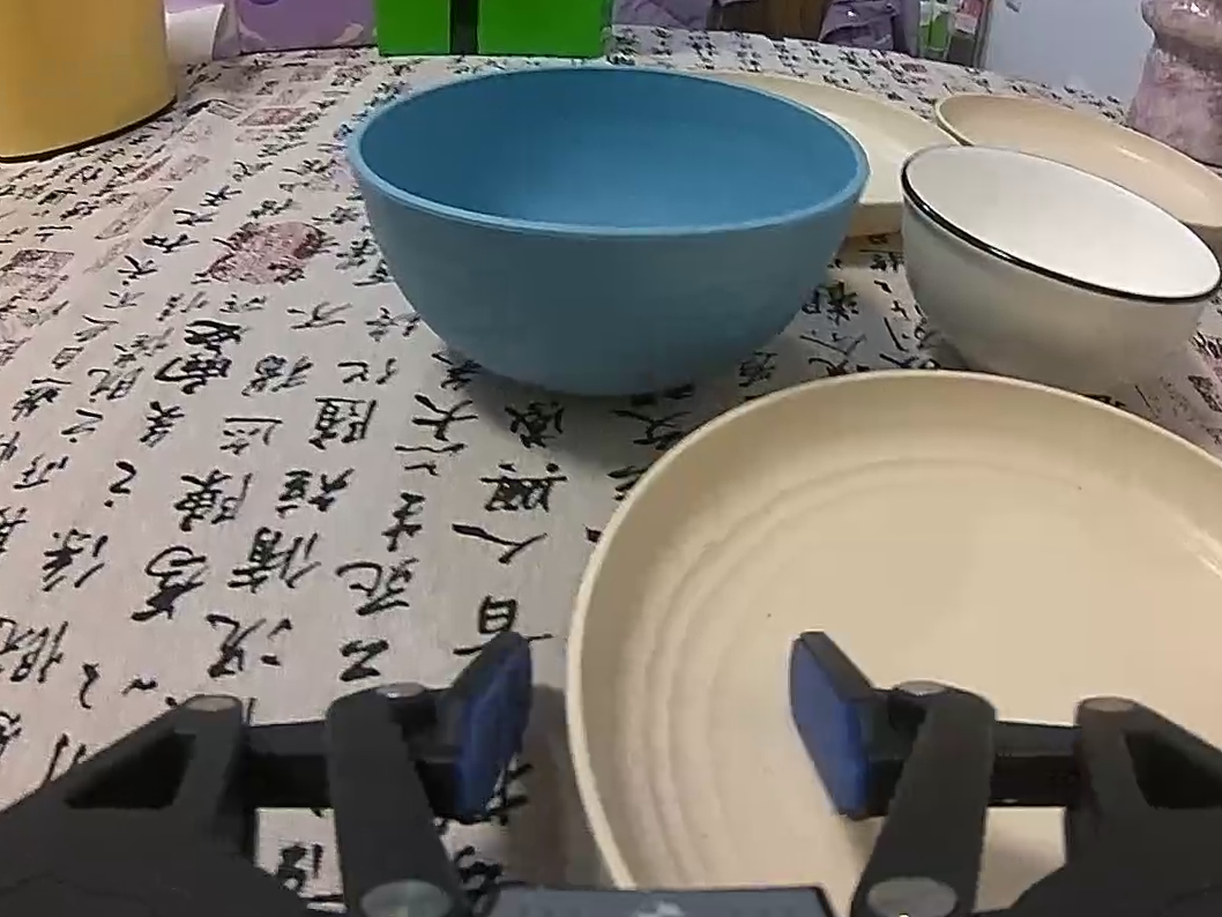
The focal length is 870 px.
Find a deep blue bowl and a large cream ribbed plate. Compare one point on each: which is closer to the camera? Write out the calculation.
Deep blue bowl: pixel (593, 231), depth ≈ 18.3 cm
Large cream ribbed plate: pixel (1035, 549), depth ≈ 20.5 cm
Depths: 18.3 < 20.5
Answer: deep blue bowl
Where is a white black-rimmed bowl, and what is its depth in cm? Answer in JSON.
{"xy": [1073, 319], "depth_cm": 22.6}
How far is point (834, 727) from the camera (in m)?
0.118
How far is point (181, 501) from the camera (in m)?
0.210
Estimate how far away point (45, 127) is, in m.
0.414
